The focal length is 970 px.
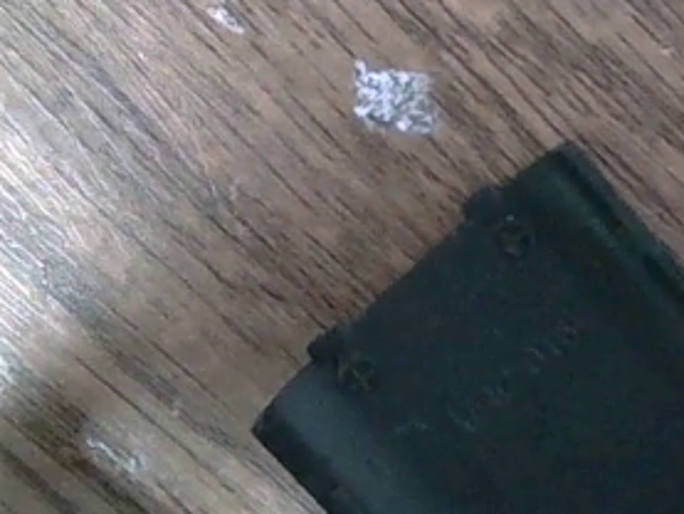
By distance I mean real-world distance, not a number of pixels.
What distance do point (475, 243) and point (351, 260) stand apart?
14 millimetres

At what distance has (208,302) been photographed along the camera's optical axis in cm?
10.2

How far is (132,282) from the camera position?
102mm

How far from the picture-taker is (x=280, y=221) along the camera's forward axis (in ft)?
0.32

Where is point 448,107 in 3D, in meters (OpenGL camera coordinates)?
(0.011, 0.015, -0.094)

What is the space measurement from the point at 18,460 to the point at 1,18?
1.86 inches

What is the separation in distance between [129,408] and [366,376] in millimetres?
28

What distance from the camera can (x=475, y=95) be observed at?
0.306 feet

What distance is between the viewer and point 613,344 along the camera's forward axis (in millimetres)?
89

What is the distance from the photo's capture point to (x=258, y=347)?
103mm

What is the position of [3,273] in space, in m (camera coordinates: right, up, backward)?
(-0.035, -0.001, -0.104)

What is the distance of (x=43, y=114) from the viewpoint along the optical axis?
0.10 meters

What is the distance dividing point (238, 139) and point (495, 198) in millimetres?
26

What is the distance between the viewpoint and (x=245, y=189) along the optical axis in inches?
3.88

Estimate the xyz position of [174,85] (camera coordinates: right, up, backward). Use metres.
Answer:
(-0.017, 0.017, -0.097)

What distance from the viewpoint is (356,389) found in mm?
95
